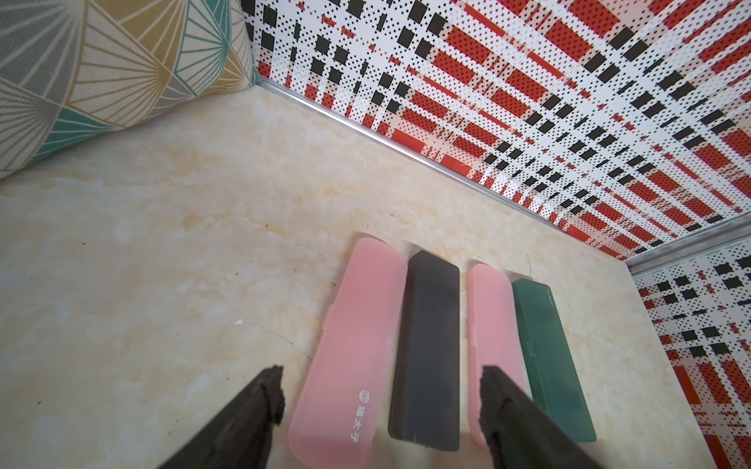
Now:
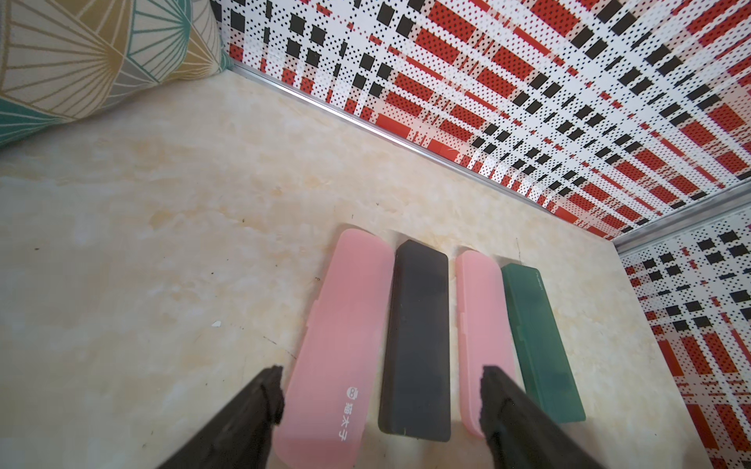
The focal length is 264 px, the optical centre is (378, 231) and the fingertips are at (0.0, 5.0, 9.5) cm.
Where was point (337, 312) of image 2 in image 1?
[351, 317]
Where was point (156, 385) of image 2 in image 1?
[183, 376]
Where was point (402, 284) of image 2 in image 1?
[415, 293]
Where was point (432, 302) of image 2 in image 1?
[443, 313]
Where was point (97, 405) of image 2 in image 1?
[129, 391]
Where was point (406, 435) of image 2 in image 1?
[416, 443]
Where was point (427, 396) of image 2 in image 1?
[436, 405]
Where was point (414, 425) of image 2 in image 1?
[424, 432]
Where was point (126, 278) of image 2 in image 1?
[159, 275]
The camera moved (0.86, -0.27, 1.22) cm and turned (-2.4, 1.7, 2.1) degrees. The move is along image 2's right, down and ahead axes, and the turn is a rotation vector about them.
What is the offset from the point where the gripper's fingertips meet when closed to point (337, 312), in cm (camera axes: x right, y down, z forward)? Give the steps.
Match in image 1: (351, 317)
Lens distortion: small
With the camera's turn undone = (351, 317) rotated by (2.4, -1.7, -2.1) degrees = (346, 306)
Parallax in x = 346 − 337 = 9 px, too small to triangulate
Depth ≈ 28.0 cm
Right of the camera ≈ -4.4 cm
Down from the camera ≈ 8.0 cm
From the fingertips = (right, down, depth) − fingertips = (-4.4, 8.0, 28.0) − (0.0, 5.0, 9.5) = (-4.4, 3.0, 18.5) cm
Between the fingers? no
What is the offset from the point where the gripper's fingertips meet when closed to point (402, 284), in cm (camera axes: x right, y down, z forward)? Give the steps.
Match in image 1: (415, 293)
Lens distortion: small
With the camera's turn undone = (415, 293) rotated by (2.4, -1.7, -2.1) degrees = (409, 280)
Parallax in x = 409 − 402 = 7 px, too small to triangulate
Depth ≈ 30.6 cm
Right of the camera ≈ 2.7 cm
Down from the camera ≈ 5.7 cm
From the fingertips = (right, down, depth) − fingertips = (2.7, 5.7, 30.6) − (0.0, 5.0, 9.5) = (2.7, 0.7, 21.1) cm
Between the fingers? no
